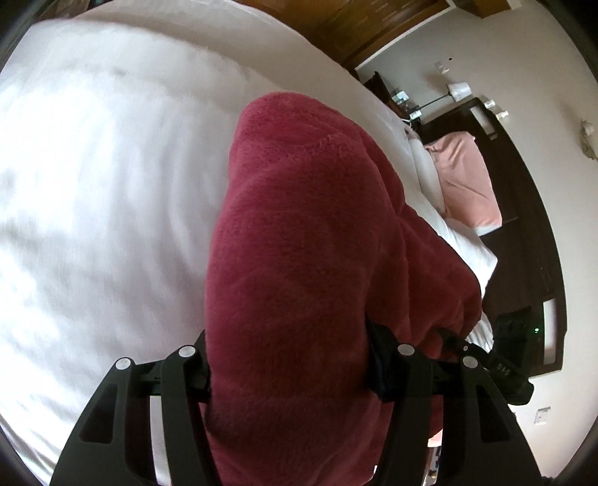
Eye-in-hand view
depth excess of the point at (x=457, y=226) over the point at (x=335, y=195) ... 81 centimeters
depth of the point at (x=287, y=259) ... 8 centimeters
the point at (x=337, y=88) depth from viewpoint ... 91 centimeters
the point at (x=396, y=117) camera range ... 144 centimeters
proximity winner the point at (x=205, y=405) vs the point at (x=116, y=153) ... the point at (x=205, y=405)
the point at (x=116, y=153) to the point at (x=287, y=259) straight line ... 24 centimeters
